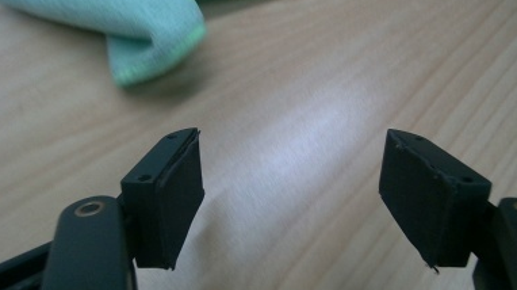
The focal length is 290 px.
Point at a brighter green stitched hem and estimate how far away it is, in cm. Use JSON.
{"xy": [137, 75], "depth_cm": 14.0}
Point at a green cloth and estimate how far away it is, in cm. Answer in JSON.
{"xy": [148, 21], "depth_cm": 13.1}
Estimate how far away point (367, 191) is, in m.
0.136
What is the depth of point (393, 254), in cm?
12.4
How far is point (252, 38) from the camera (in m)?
0.173
